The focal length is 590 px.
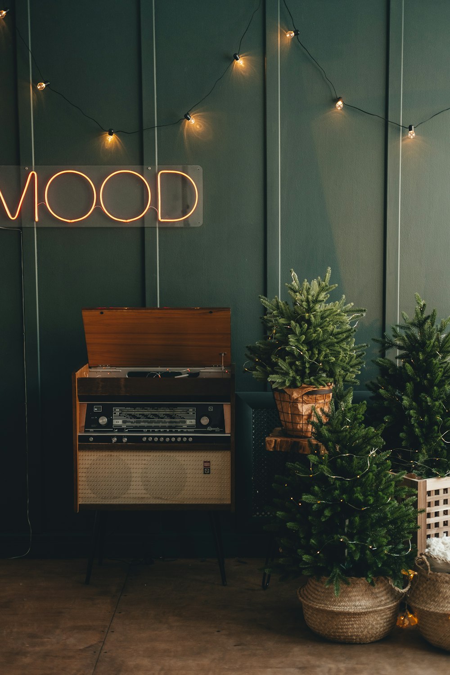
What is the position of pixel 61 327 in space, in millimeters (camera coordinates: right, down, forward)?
(-980, -61, 3537)

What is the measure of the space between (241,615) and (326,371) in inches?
49.5

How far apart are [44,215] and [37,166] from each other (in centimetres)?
29

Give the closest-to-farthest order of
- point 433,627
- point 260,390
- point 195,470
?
1. point 433,627
2. point 195,470
3. point 260,390

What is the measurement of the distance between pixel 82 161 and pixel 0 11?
0.94m

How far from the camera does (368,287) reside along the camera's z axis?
3.58 m

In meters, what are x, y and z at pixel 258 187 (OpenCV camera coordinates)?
(0.20, -0.89, 3.52)

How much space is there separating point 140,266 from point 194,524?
1.58 m

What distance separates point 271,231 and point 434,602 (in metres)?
2.12

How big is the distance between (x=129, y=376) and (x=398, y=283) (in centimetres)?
170

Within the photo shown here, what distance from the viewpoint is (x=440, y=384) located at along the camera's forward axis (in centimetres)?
291

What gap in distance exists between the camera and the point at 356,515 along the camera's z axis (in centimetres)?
251

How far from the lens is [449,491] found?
2.86 metres

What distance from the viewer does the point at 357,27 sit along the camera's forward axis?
11.4 ft

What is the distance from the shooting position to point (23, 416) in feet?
11.6

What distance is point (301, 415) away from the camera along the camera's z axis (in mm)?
2875

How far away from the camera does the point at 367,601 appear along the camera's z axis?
255 centimetres

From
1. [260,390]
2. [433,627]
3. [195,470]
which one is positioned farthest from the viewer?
[260,390]

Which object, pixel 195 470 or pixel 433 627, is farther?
pixel 195 470

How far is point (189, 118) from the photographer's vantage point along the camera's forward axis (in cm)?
344

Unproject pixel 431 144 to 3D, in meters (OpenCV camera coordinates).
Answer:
(1.23, -1.15, 3.52)

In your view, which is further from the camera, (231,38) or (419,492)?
(231,38)

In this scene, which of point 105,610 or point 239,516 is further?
point 239,516
